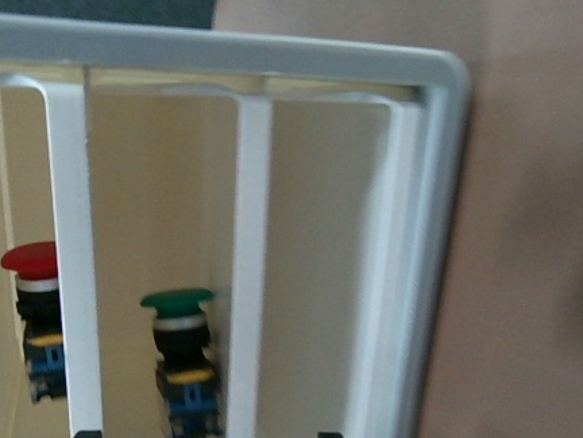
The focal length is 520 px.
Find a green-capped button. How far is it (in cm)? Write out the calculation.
Pixel: (174, 303)
Edge pixels: (150, 306), (211, 299)
Size in pixels = sqrt((211 - 150)^2 + (306 - 299)^2) = 61 px
Actual size ≈ 3.1 cm
Distance = focal length * actual size / size in pixels = 520 * 3.1 / 61 = 26.4 cm
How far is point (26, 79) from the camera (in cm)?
16.4
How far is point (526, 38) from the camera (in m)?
0.186
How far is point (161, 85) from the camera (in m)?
0.183
